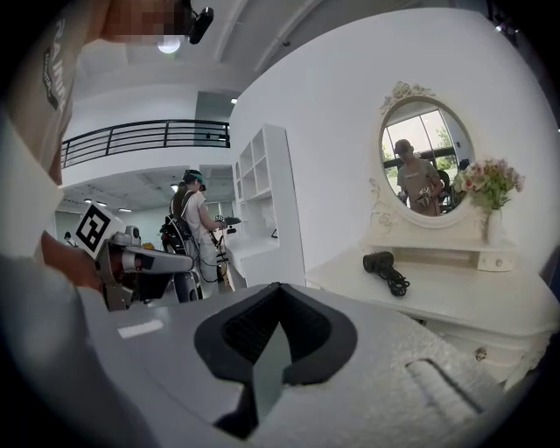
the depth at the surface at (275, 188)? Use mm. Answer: 1100 millimeters
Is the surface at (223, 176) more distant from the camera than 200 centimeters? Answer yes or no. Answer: yes
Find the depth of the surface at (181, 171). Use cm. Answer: 245.7 centimeters
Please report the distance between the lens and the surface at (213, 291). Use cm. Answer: 107.7 centimeters
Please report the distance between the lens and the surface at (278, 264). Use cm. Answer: 109.9 centimeters
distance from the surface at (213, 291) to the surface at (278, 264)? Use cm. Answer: 68.6 centimeters
